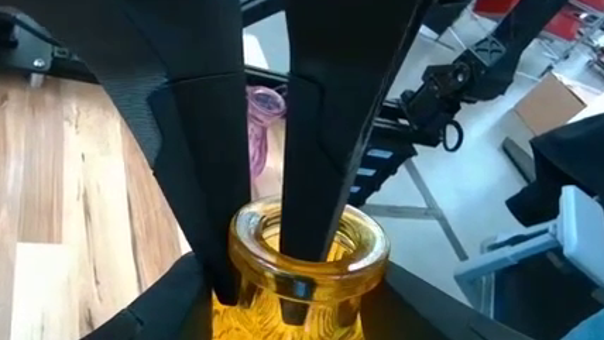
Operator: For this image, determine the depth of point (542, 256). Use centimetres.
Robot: 112.6
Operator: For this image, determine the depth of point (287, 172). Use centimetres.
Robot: 8.5
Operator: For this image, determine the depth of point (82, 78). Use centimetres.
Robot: 46.8
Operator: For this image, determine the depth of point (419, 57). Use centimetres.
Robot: 358.7
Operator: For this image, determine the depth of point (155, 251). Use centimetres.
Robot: 38.2
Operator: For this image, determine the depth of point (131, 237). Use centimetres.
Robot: 37.8
